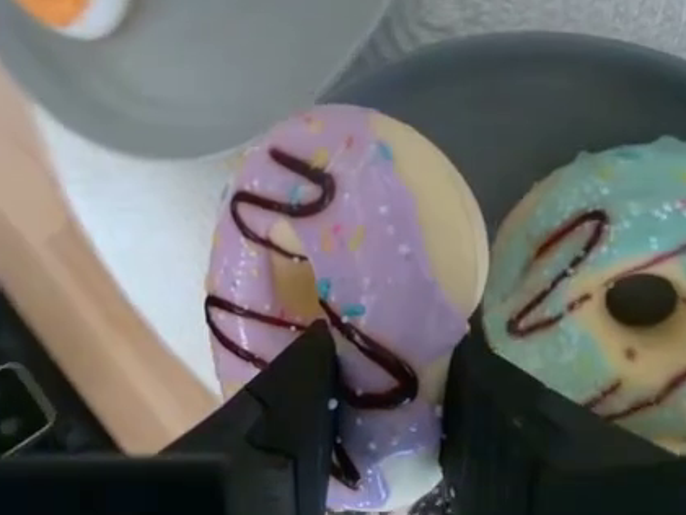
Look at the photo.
The distance separating pixel <388, 286> and the mint-green donut @ <667, 290> is roughly 8.4 cm.
The distance from the camera to pixel <204, 193> comes out to 21.1 cm.
The distance from pixel <80, 448> to pixel <116, 56> is 22.4 cm.
